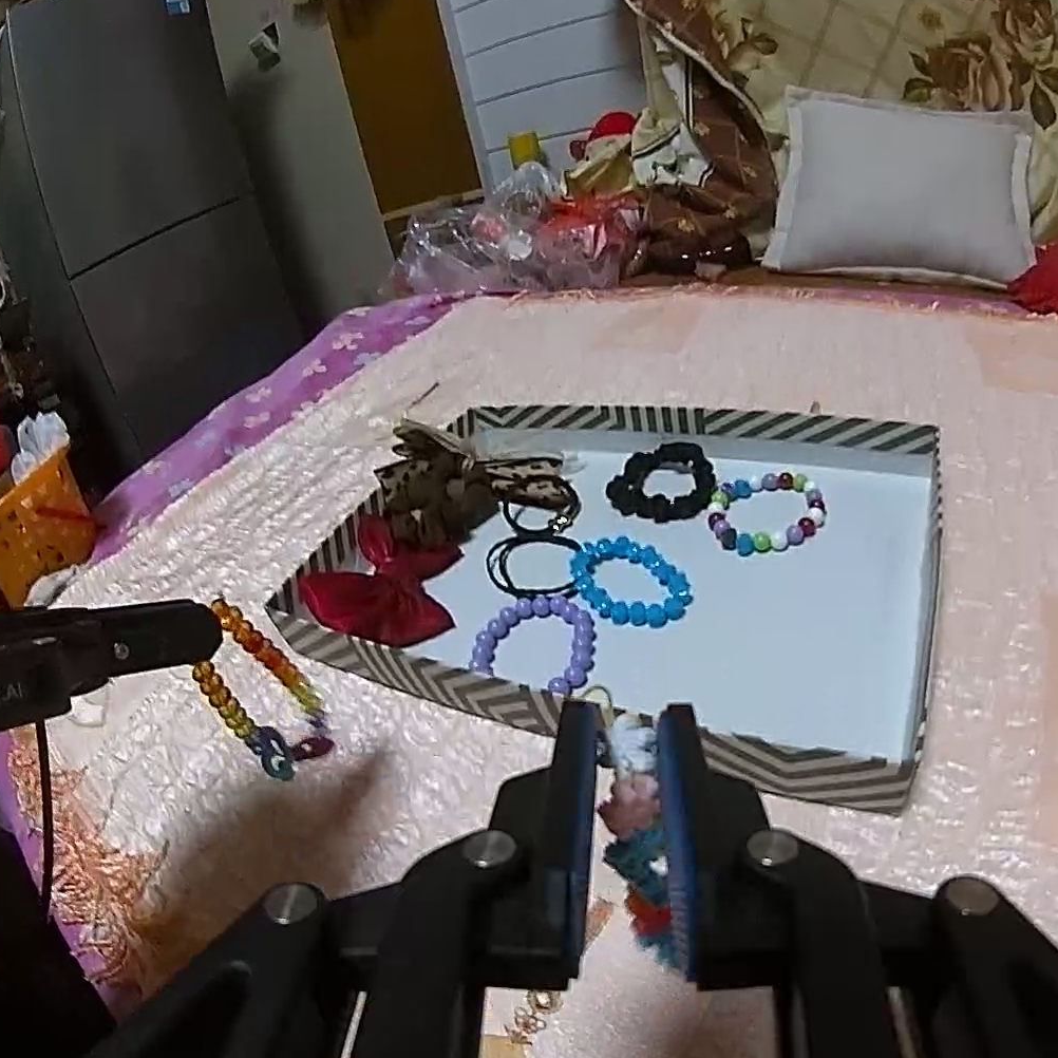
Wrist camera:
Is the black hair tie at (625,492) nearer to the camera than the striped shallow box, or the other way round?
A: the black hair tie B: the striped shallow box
B

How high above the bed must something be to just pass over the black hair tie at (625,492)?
19 mm

